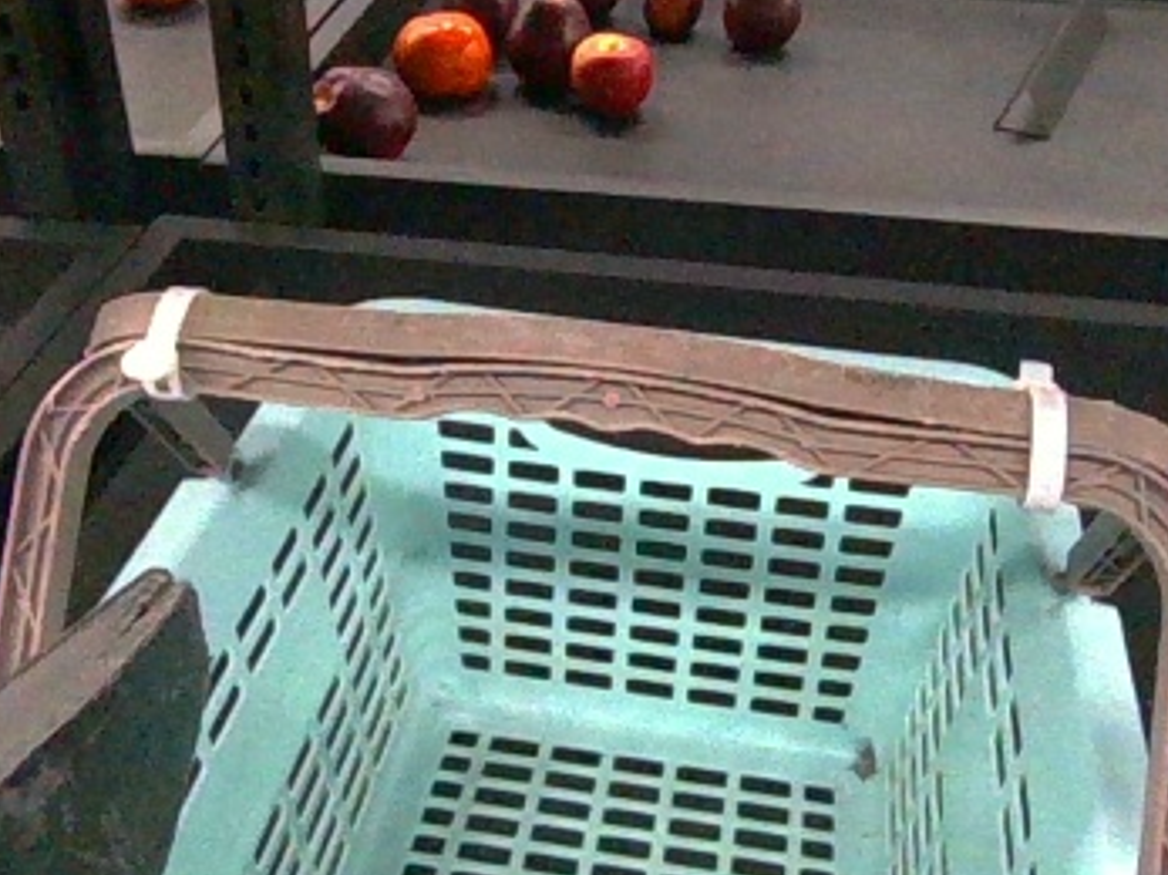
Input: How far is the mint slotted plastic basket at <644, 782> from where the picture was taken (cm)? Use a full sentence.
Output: Measured from the camera, the mint slotted plastic basket at <644, 782> is 57.7 cm away.
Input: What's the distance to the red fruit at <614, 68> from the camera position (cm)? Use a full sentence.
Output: From where the picture was taken, the red fruit at <614, 68> is about 120.2 cm away.
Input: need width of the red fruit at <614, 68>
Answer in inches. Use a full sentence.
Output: To grasp the red fruit at <614, 68>, the gripper must open about 3.0 in.
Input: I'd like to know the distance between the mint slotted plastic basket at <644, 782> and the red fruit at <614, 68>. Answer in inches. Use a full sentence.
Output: Measured in 3D, the distance from the mint slotted plastic basket at <644, 782> to the red fruit at <614, 68> is 29.8 in.
